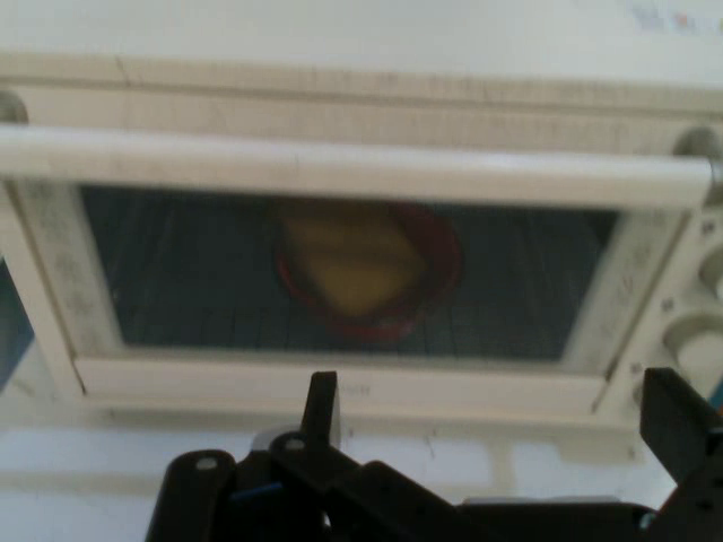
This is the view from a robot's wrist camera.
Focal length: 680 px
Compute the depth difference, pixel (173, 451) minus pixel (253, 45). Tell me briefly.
Roughly 178 millimeters farther from the camera.
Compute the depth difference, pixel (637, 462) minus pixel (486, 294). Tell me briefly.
Roughly 92 millimeters farther from the camera.
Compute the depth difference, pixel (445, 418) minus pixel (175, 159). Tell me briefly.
Roughly 200 millimeters farther from the camera.
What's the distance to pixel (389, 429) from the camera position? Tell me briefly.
Close to 556 millimeters.
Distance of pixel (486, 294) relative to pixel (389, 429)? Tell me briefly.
Approximately 165 millimeters.
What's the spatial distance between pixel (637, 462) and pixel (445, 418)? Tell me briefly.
Close to 159 millimeters.
